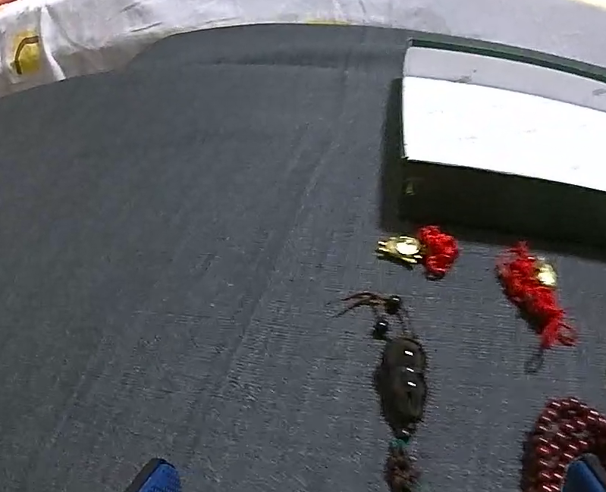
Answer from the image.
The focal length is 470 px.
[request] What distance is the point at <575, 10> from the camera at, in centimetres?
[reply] 48.9 cm.
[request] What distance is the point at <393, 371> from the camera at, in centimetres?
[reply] 15.7 cm.
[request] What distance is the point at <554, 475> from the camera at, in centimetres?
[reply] 12.3 cm.
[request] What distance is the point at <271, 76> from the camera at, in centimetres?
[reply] 39.0 cm.
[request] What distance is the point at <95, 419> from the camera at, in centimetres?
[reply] 15.6 cm.
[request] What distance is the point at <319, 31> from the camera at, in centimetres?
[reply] 53.4 cm.
